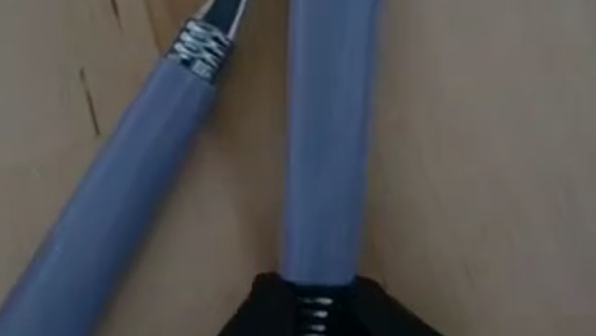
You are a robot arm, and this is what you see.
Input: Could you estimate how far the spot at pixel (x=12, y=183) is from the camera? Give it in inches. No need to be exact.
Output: It's roughly 4 in from the lens.
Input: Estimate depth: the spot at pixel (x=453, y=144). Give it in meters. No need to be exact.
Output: Roughly 0.09 m.
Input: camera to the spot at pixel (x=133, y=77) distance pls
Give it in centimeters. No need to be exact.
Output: 9 cm from the camera.
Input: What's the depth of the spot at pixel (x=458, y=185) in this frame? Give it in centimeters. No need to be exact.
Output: 9 cm from the camera.
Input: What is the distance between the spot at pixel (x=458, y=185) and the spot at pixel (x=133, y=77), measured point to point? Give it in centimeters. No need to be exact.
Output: It comes to 5 cm.
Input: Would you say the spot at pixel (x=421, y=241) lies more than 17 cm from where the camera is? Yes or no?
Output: No.
